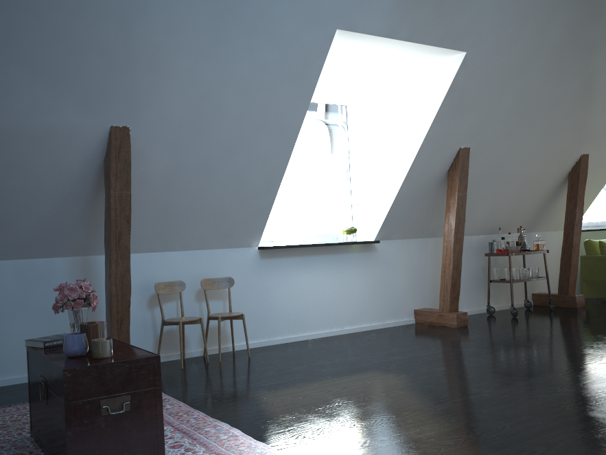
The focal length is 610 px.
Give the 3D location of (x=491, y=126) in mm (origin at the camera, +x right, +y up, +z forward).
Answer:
(1925, 1036, 6316)

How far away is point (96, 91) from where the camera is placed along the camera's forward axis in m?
4.10

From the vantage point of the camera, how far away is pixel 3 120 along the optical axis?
12.9 feet

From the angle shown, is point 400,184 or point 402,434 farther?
point 400,184

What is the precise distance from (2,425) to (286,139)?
300 centimetres

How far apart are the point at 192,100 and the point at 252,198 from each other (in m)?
1.19

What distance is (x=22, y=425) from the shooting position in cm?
341

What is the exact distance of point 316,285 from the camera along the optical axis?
6.18 m

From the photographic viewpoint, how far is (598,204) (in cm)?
2853

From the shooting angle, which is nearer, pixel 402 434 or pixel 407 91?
pixel 402 434

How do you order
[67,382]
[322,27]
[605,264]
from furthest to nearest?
[605,264]
[322,27]
[67,382]

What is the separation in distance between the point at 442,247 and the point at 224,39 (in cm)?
394

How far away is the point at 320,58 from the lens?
4800 mm

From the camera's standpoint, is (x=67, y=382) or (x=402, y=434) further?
(x=402, y=434)

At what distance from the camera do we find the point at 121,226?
443 cm

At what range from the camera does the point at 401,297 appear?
680cm

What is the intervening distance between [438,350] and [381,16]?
2767mm

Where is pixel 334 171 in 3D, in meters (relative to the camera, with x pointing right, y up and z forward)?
(1.18, 2.10, 22.98)

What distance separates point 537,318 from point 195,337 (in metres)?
3.82

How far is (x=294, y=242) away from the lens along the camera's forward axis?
6286 mm

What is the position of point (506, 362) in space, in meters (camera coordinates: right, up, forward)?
(1.51, -1.00, 4.55)

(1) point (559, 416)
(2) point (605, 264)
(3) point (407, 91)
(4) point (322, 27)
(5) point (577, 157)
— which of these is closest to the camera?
(1) point (559, 416)

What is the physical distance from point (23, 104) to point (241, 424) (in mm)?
2474
